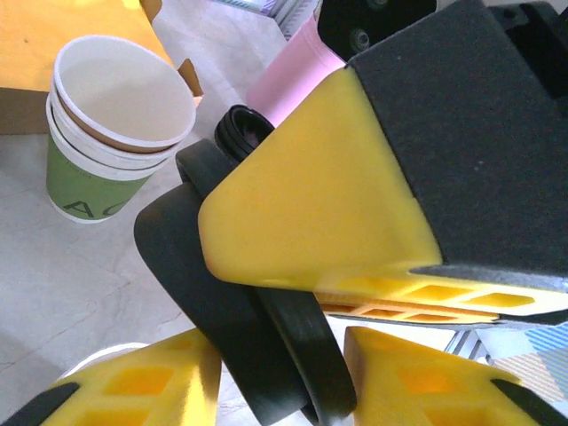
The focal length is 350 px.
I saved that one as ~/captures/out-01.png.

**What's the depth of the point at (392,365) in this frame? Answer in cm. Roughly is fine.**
Around 7 cm.

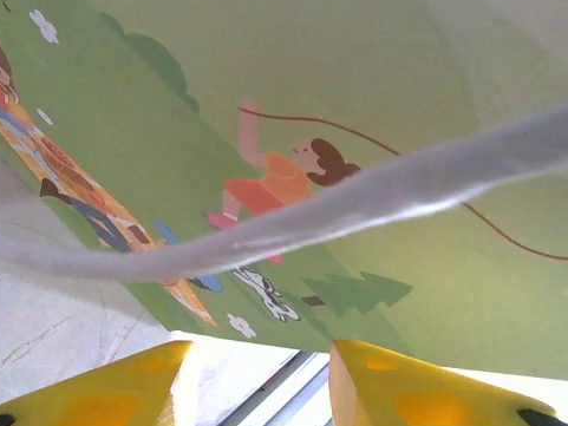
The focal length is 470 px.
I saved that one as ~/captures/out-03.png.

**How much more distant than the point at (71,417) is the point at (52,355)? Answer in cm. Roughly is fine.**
Around 15 cm.

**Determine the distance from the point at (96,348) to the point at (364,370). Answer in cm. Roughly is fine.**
Around 19 cm.

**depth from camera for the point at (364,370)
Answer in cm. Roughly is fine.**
Around 8 cm.

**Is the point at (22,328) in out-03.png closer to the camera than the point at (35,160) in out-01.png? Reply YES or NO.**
YES.

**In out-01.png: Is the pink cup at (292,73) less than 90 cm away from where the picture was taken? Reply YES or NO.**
YES.

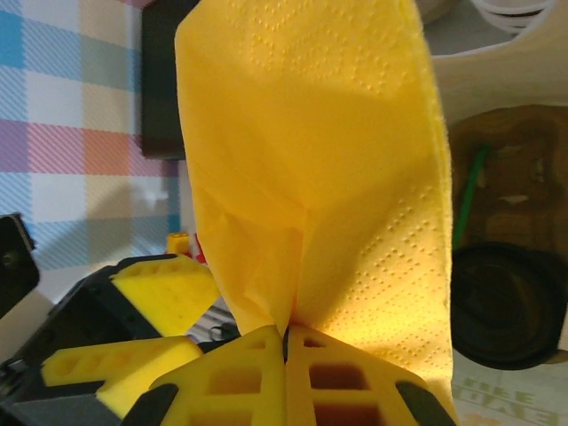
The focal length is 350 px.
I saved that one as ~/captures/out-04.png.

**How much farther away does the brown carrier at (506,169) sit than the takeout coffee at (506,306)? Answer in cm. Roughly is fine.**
Around 9 cm.

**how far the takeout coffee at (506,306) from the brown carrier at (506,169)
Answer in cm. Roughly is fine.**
Around 15 cm.

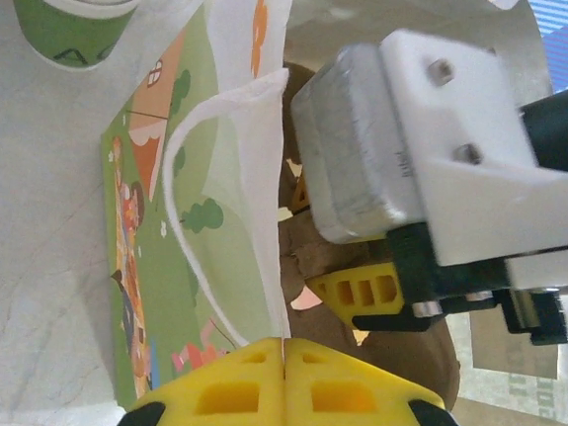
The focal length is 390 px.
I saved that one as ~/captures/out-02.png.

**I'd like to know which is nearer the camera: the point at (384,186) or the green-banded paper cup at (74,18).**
The point at (384,186).

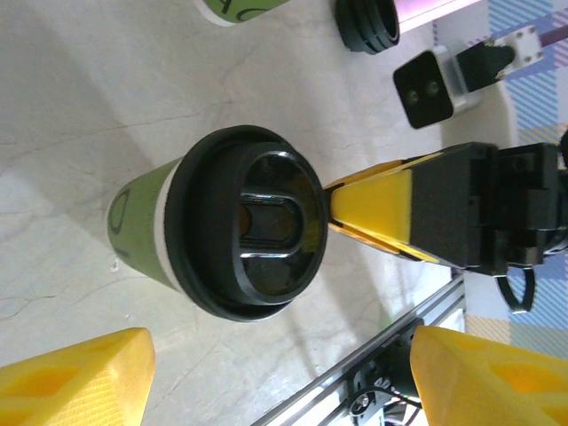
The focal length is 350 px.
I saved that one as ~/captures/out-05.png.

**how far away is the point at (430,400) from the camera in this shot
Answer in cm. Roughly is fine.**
Around 8 cm.

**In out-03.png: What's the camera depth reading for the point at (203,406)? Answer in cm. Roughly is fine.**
Around 25 cm.

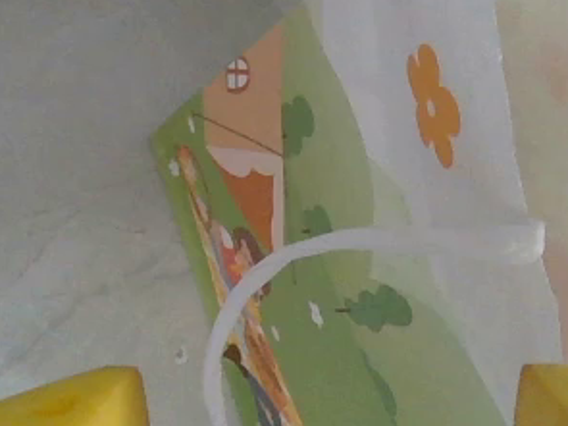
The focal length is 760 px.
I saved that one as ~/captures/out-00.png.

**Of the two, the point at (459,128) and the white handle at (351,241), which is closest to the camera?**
The point at (459,128).

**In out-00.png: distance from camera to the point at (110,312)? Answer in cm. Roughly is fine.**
Around 36 cm.

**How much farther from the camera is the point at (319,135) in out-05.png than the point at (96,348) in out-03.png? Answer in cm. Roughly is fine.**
15 cm.

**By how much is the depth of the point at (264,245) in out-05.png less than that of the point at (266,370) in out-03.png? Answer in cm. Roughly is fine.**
13 cm.

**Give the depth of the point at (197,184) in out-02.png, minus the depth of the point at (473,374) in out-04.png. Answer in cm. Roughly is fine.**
-15 cm.

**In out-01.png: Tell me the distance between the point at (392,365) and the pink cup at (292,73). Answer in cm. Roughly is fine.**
Around 46 cm.

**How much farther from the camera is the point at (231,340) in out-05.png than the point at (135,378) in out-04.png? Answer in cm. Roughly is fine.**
15 cm.

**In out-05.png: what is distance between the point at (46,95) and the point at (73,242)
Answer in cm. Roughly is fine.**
Around 9 cm.

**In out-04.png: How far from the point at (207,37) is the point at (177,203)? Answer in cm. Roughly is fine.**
Around 75 cm.

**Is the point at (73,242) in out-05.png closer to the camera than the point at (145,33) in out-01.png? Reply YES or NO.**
YES.

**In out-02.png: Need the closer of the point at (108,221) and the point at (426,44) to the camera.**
The point at (426,44).

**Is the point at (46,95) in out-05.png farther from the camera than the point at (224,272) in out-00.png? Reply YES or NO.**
NO.

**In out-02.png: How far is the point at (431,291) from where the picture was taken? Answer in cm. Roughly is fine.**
Around 8 cm.

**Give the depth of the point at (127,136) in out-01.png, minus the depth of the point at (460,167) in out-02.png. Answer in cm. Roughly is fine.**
14 cm.

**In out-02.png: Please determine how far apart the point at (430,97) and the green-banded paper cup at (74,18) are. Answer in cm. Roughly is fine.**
Around 24 cm.

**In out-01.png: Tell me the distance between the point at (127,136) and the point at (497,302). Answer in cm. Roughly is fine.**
Around 21 cm.

